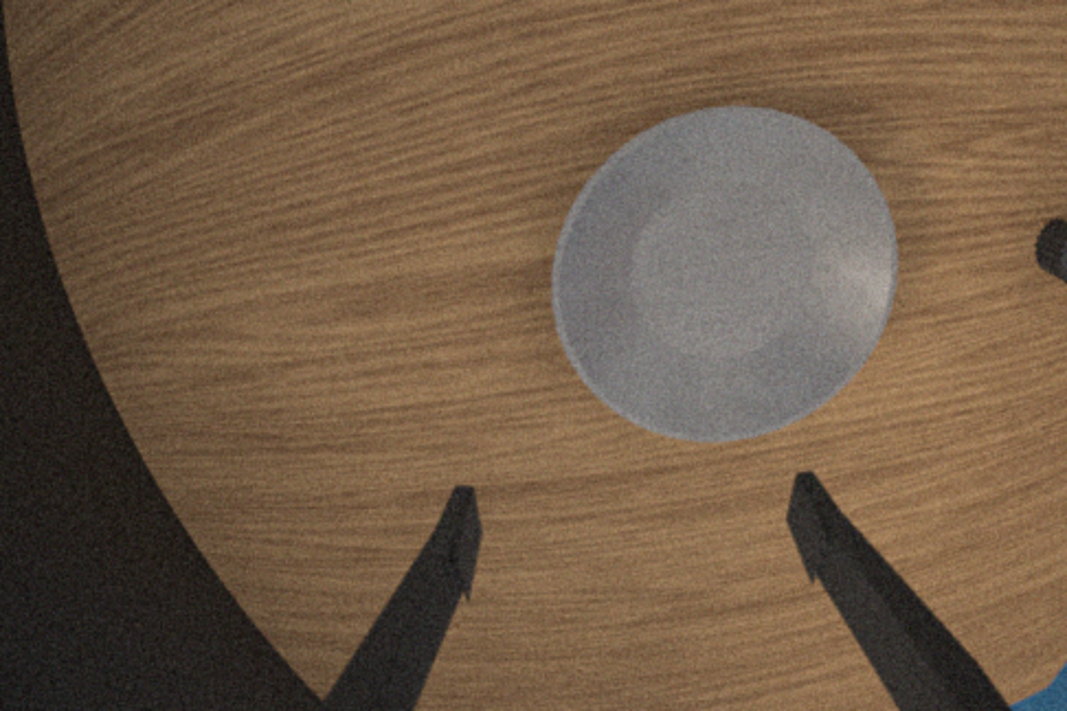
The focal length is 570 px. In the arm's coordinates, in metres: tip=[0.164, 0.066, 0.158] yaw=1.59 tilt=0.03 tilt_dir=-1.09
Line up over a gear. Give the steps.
Gear: pixel (1065, 251)
Spot straight below the gripper: (621, 314)
Gap right in the image: about 0.219 m
Gap up in the image: about 0.033 m
Image right, in the arm's axes = (cos(yaw), sin(yaw)) = (cos(1.59), sin(1.59)) = (-0.019, 1.000)
Image up, in the arm's axes = (-sin(yaw), cos(yaw)) = (-1.000, -0.019)
Move = gap right * image right + gap up * image up = 0.219 * (-0.019, 1.000) + 0.033 * (-1.000, -0.019) = (-0.037, 0.218) m
Target = tip + move = (0.164, 0.066) + (-0.037, 0.218) = (0.127, 0.284) m
Length of the move = sqrt((-0.037)^2 + 0.218^2) = 0.221 m
Lined up before moving (within 0.02 m)? 0.221 >= 0.02, so no
